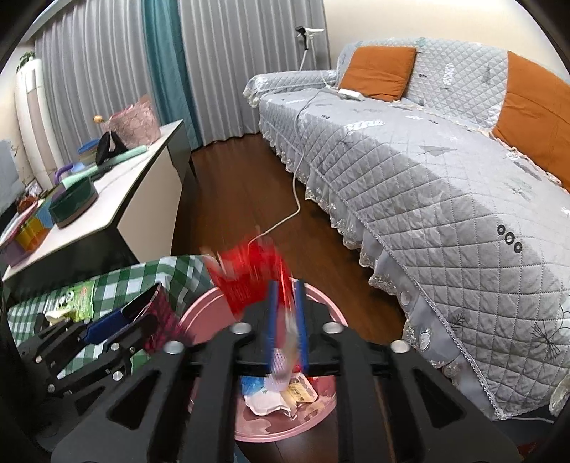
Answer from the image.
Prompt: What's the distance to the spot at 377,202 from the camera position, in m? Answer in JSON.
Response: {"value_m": 0.452}

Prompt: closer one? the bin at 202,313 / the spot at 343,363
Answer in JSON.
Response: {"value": "spot at 343,363"}

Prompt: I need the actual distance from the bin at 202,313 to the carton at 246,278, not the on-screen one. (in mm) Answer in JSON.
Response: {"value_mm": 210}

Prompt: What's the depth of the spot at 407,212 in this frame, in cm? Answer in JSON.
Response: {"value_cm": 36.9}

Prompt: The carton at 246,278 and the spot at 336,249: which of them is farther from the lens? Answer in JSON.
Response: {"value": "spot at 336,249"}

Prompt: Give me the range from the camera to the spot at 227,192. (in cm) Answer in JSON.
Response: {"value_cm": 116.3}

